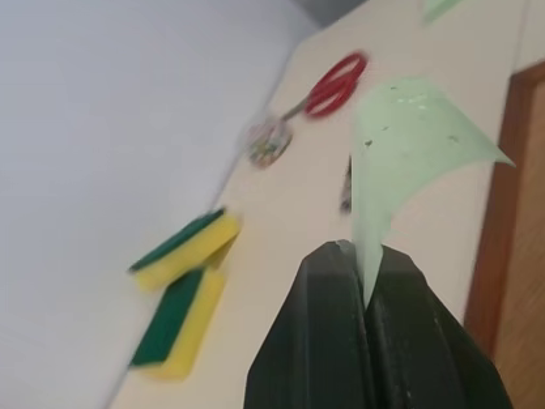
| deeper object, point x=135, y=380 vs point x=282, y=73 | point x=282, y=73 |
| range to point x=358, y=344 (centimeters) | 6.5 |
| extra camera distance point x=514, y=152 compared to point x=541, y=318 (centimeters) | 7.1 |
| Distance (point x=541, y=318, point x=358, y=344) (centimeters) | 17.9 |
